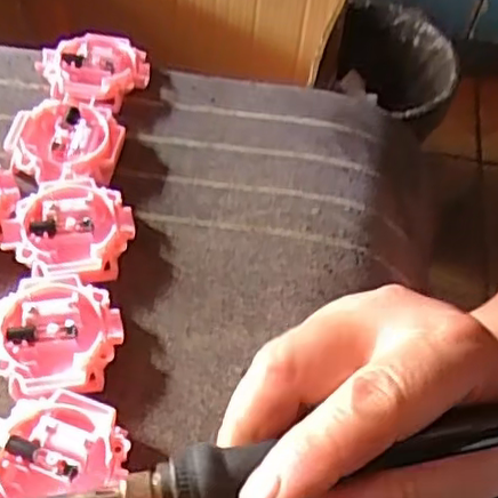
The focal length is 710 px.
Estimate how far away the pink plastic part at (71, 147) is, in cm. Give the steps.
Edge pixels: (3, 143), (124, 143)
True size: about 5.8 cm
Apparent size = 124 - 3 = 121 px
Depth = focal length * true size / apparent size = 710 * 5.8 / 121 = 34.0 cm
